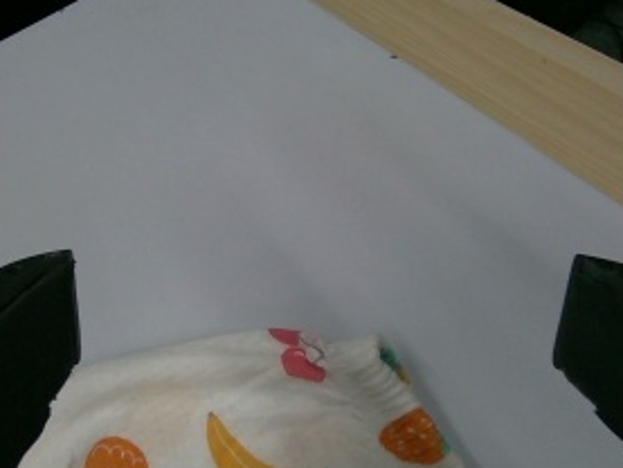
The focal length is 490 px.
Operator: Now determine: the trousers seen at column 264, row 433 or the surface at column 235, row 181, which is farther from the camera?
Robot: The surface at column 235, row 181 is the more distant one.
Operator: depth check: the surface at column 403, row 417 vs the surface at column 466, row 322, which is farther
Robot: Probably the surface at column 466, row 322.
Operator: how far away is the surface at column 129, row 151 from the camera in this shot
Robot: It's roughly 250 millimeters from the lens.
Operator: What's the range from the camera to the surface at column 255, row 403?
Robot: Somewhere near 175 millimeters.
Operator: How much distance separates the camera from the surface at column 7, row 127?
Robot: I'd estimate 267 millimeters.
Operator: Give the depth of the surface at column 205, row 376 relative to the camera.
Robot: Looks like 177 millimeters.
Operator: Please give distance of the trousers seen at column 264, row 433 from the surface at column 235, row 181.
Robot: Somewhere around 116 millimeters.
